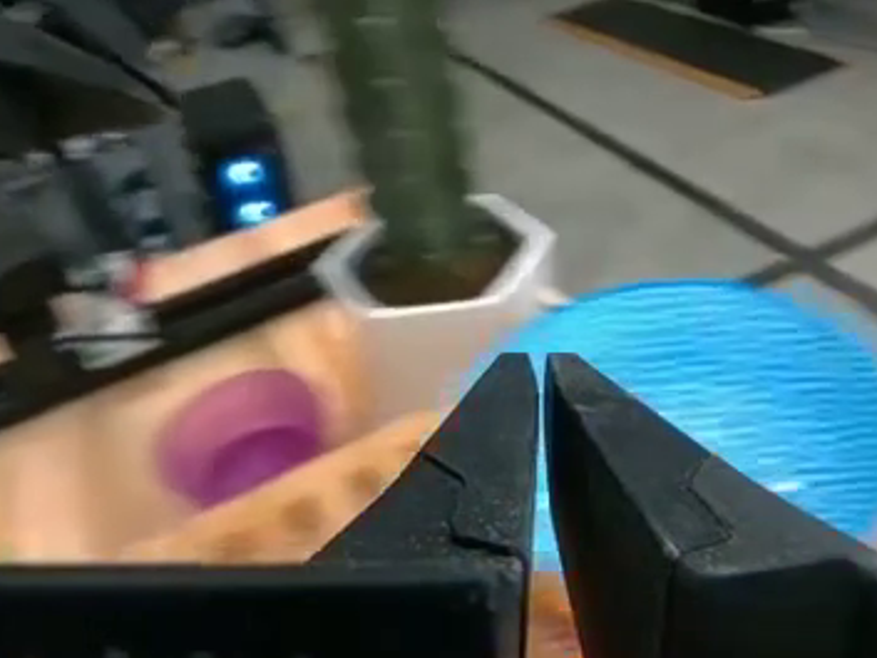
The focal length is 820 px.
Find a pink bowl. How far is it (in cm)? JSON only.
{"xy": [244, 433], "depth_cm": 60.3}
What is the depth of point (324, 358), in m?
0.682
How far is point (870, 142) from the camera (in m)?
2.484
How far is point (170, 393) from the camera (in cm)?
67.3
